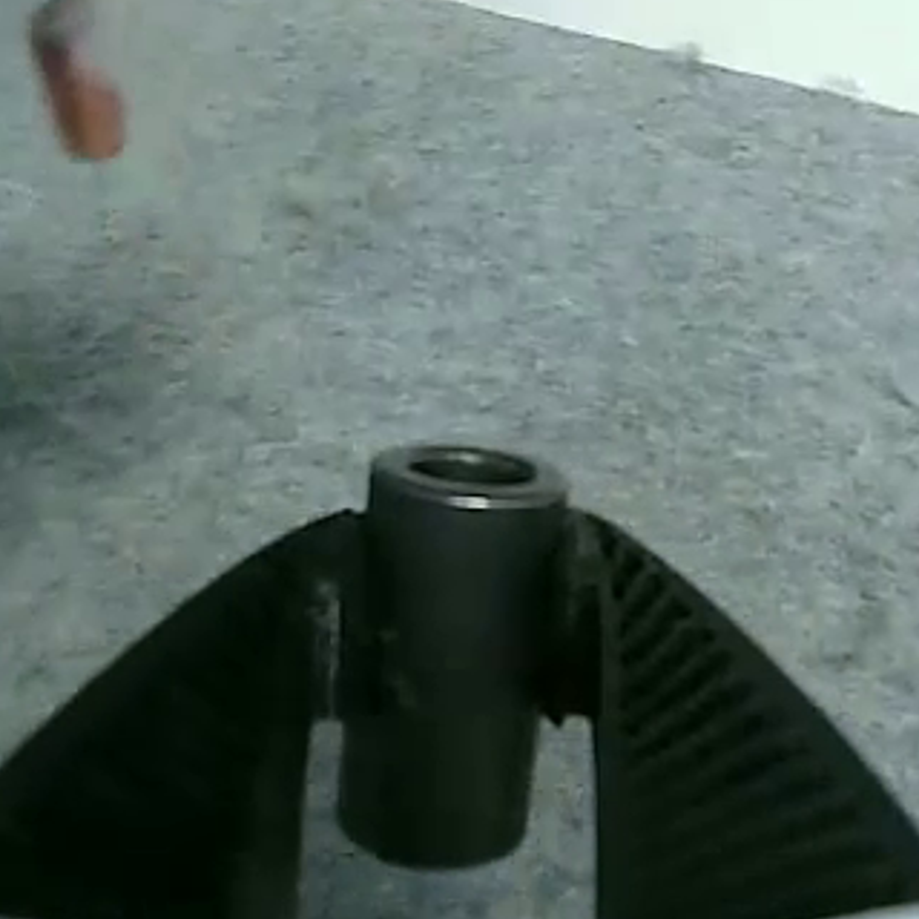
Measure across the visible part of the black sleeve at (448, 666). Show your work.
Physical size ≈ 4.1 cm
Endpoints: (428, 869), (470, 446)
Apparent size = √((470 − 428)² + (869 − 446)²) = 425 px
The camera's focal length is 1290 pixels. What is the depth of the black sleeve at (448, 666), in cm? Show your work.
Distance from the camera = focal length × physical size / apparent size = 1290 × 4.1 / 425 = 12.4 cm
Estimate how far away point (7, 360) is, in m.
0.339
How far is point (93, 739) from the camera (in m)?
0.089
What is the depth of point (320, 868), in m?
0.223
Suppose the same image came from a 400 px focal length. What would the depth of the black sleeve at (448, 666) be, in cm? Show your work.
Distance from the camera = focal length × physical size / apparent size = 400 × 4.1 / 425 = 3.9 cm
